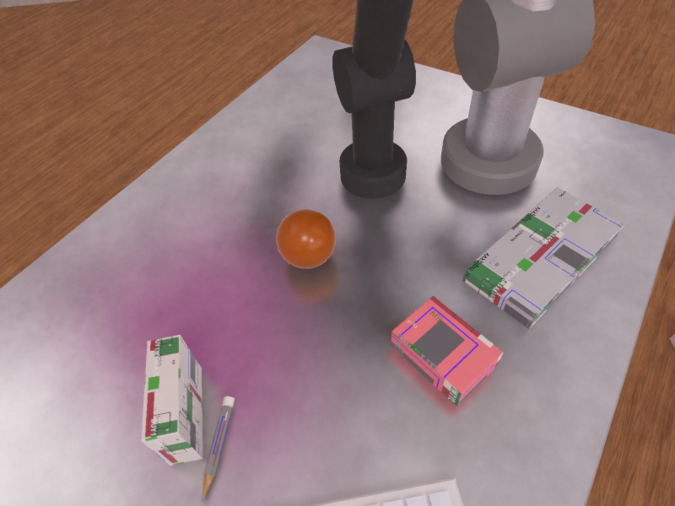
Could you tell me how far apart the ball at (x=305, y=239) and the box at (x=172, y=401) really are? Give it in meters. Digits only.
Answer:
0.205
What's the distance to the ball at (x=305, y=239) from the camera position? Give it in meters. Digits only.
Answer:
0.511
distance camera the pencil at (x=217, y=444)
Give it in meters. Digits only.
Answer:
0.434
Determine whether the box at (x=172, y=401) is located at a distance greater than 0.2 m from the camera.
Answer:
yep
